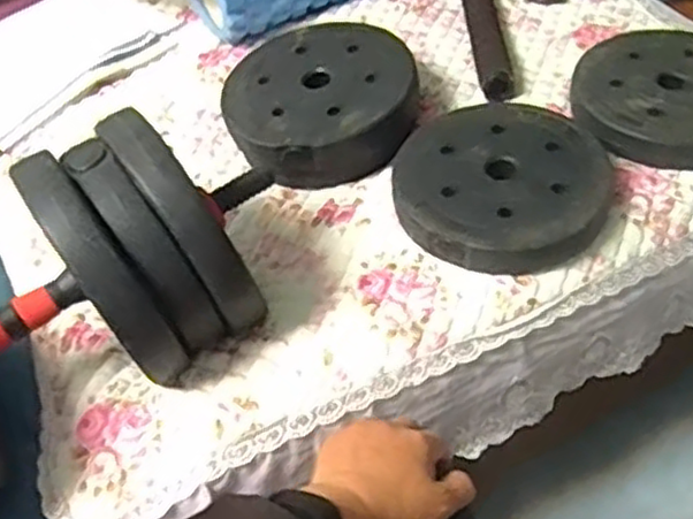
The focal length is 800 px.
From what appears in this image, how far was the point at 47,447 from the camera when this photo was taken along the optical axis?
2.361 feet

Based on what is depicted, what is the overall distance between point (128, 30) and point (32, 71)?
0.13 m

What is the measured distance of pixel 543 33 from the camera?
1.02 meters

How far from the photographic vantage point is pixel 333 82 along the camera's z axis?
88.4 cm

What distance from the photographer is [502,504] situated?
98.9 cm

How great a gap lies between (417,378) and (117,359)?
27.8cm

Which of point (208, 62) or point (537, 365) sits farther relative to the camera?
point (208, 62)

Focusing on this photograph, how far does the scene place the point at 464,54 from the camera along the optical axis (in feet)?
3.28

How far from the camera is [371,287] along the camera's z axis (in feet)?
2.46

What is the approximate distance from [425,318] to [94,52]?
60.7cm

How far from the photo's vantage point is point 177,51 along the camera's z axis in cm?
107.5

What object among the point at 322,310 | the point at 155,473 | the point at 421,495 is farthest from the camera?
the point at 322,310

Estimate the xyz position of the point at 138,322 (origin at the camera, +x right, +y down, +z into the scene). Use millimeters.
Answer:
(-160, 49, 639)

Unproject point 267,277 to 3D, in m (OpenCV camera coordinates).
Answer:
(-0.075, 0.018, 0.789)

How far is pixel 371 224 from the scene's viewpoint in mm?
811

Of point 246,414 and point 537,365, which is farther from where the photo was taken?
point 537,365

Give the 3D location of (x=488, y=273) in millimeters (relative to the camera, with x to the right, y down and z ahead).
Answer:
(134, 13, 746)

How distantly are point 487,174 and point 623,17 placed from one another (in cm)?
39.6

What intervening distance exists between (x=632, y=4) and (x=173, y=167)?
2.316 ft

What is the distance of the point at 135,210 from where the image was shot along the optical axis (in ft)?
2.08

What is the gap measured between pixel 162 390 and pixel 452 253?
28.3 centimetres

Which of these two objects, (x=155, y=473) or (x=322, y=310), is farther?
(x=322, y=310)

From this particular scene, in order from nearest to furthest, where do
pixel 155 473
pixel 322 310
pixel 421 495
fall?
pixel 421 495 < pixel 155 473 < pixel 322 310
